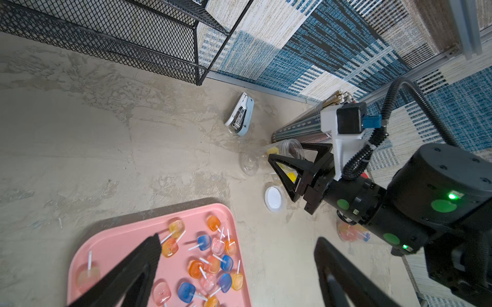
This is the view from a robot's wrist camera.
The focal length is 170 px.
Query: How far off is the white lid from the hand's fingertips in millimetres? Roughly is fine.
Result: around 307 millimetres
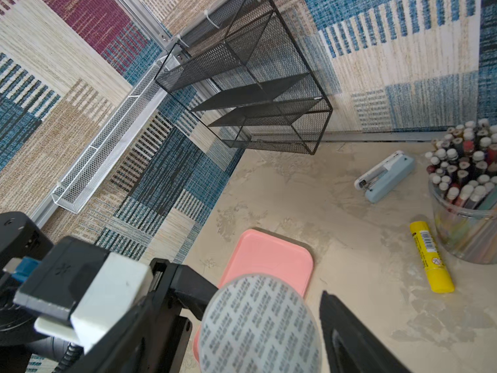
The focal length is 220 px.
Query: How far off is the yellow glue stick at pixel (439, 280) from the hand's fingertips in millimetres? Roughly is fine.
Result: around 368 millimetres
